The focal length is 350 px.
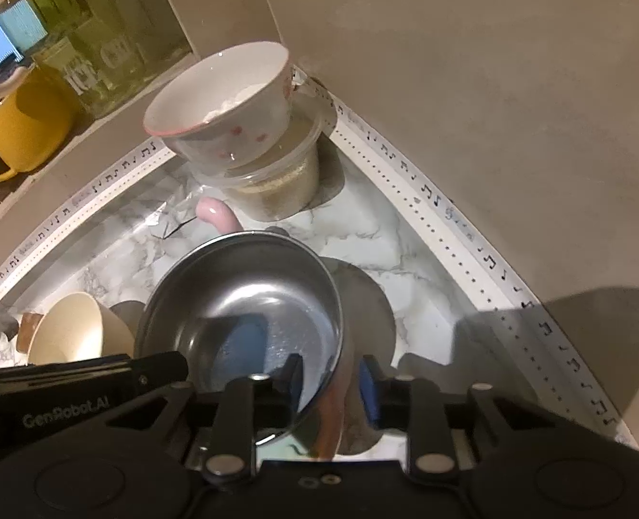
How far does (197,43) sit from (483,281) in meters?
0.29

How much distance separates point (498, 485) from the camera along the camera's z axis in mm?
44

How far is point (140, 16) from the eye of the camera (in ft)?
0.77

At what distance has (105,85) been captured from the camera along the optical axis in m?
0.24

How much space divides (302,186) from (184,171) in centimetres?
13.7

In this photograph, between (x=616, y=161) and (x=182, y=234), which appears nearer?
(x=616, y=161)

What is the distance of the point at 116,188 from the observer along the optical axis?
309mm

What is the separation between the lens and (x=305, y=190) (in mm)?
290

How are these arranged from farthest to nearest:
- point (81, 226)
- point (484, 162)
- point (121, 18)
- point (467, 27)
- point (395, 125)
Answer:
point (81, 226) > point (121, 18) > point (395, 125) > point (484, 162) > point (467, 27)

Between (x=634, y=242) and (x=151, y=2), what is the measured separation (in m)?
0.37

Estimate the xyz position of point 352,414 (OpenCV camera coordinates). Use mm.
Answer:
(20, 97, 207)

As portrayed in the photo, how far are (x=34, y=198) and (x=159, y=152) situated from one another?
0.14m

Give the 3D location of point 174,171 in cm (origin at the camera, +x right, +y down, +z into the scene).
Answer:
(-14.5, -8.9, 32.9)

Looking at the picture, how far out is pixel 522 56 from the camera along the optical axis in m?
0.08

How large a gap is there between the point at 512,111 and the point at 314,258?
110 millimetres

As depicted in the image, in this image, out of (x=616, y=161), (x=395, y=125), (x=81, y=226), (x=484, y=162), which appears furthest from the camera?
(x=81, y=226)

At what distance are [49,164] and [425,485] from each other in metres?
0.37

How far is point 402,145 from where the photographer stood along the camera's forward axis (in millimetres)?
204

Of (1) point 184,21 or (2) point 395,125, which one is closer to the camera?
(2) point 395,125

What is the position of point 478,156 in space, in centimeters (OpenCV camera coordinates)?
(6.8, -4.5, 13.8)

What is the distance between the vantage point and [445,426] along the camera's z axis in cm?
6.7

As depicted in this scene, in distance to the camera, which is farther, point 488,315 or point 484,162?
point 488,315

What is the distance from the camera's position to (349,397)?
212 mm
